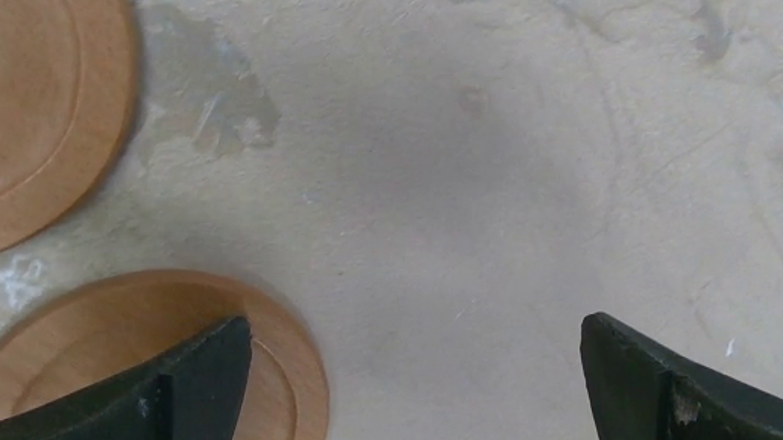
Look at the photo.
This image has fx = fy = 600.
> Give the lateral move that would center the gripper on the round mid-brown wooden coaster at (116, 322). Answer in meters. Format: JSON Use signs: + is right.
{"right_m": -0.071}
